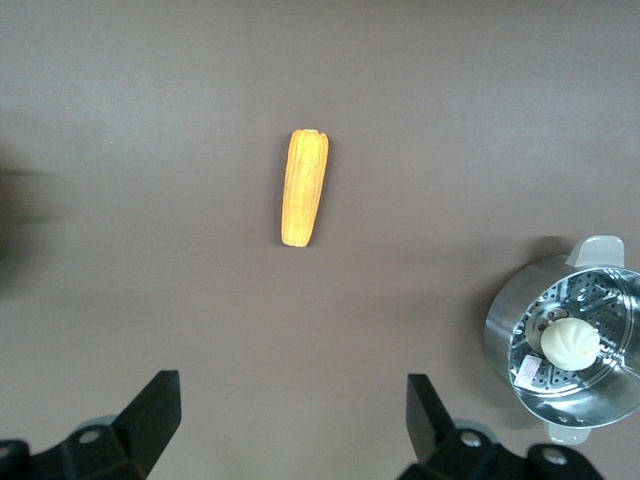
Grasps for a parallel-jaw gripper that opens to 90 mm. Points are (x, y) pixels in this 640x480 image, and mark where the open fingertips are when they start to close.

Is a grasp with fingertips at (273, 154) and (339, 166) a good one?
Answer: Yes

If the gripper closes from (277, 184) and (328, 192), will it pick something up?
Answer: Yes

